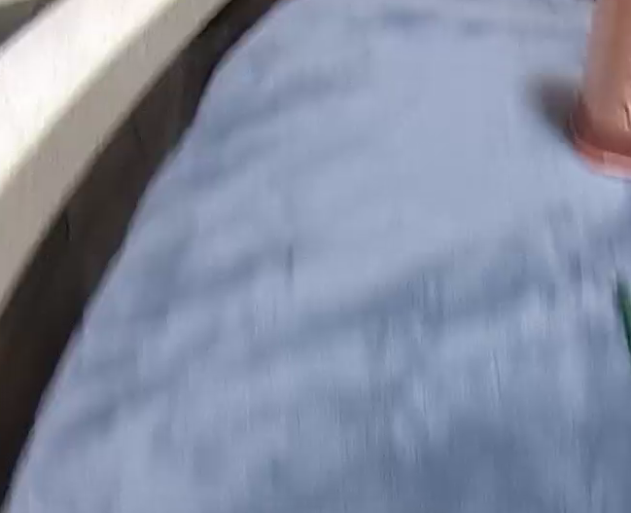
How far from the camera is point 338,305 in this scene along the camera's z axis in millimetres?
228

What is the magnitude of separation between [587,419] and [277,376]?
10.8 cm

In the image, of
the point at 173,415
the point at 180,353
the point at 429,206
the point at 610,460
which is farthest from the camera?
the point at 429,206

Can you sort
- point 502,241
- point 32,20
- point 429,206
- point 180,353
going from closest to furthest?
point 180,353, point 502,241, point 429,206, point 32,20

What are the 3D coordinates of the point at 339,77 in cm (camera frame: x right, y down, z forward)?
(1.2, -11.2, 36.2)

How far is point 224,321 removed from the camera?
0.230m

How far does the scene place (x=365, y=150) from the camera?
0.303 m

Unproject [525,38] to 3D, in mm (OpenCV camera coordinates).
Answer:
(147, -169, 410)

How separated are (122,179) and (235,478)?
226 millimetres

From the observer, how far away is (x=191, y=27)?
15.95 inches

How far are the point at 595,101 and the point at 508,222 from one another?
0.088 metres

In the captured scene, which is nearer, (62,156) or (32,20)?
(62,156)

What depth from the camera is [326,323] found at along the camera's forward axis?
0.222 meters

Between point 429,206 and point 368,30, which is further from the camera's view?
point 368,30

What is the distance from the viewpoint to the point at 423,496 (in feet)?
0.542

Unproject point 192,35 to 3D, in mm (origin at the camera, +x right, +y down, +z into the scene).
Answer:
(-93, -164, 414)

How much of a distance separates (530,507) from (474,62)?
301mm

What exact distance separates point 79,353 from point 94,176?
0.119 metres

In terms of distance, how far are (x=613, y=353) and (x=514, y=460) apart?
0.204ft

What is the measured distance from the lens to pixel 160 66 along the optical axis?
1.224 ft

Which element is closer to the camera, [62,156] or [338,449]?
[338,449]

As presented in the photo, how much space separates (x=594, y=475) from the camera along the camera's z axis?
165mm

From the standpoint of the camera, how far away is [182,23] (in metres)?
0.391
